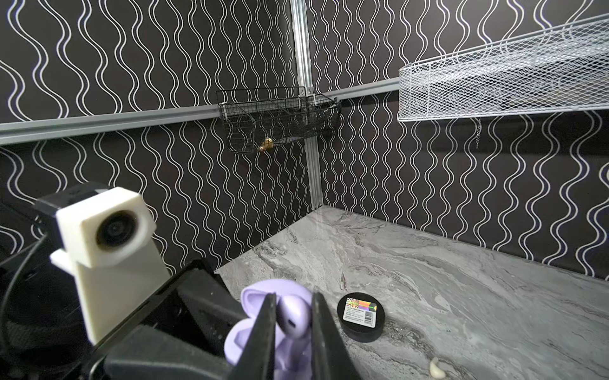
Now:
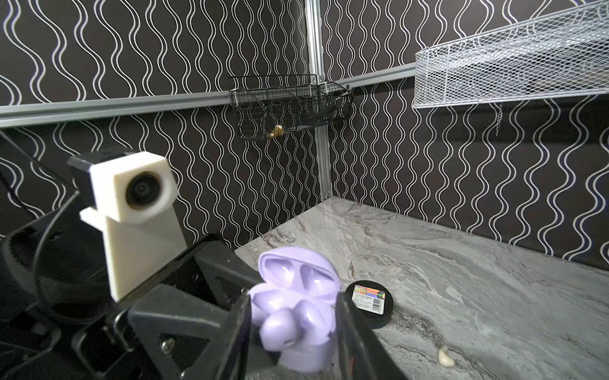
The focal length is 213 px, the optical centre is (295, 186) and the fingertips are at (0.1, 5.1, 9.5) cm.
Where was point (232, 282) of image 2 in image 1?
[216, 316]
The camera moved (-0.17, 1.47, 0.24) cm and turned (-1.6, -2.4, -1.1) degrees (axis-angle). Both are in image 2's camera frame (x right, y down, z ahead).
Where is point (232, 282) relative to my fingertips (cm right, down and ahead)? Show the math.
Same point in image 1: (216, 316)
Lens distortion: small, but non-square pixels can throw off triangulation
Depth by eye: about 13.4 cm
Right of the camera: about -3.9 cm
Down from the camera: about 5.7 cm
From the fingertips = (right, down, depth) - fingertips = (-3.9, 5.7, 13.4) - (0.1, 5.1, 9.5) = (-4.0, 0.6, 3.9) cm
Would closing now pinch that exact spot? no
